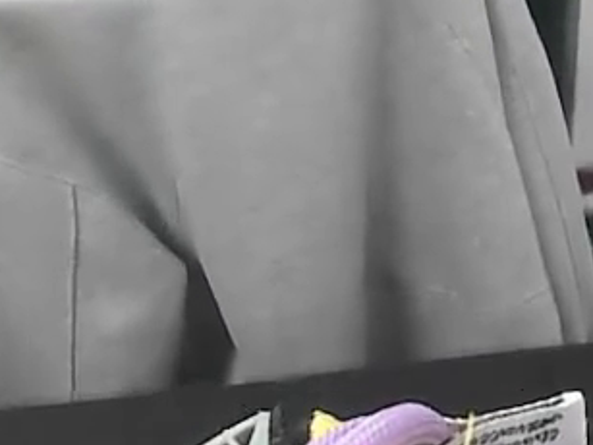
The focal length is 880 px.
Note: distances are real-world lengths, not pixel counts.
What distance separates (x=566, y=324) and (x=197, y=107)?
0.38 meters

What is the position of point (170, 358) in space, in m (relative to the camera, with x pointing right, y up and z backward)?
(-0.108, -0.118, -0.758)

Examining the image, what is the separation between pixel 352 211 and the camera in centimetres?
71.1

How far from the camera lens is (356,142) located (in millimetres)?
692

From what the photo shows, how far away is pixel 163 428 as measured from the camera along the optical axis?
0.62m

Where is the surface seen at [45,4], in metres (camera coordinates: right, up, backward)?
(-0.172, 0.149, -0.637)

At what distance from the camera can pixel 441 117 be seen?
70.3cm

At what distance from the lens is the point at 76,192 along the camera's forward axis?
70.9cm

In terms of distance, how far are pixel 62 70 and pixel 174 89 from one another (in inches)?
3.16

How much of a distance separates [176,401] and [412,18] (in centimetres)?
33.7

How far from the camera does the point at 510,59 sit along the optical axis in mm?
718

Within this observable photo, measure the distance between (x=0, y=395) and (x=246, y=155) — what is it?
0.28m

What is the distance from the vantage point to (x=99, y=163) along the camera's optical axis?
27.71 inches

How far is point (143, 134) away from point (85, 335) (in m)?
0.18

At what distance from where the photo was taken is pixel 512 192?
735 millimetres

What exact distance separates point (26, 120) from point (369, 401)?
1.086ft

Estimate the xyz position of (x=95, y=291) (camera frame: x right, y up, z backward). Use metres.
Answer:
(-0.164, -0.057, -0.734)

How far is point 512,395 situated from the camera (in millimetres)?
585
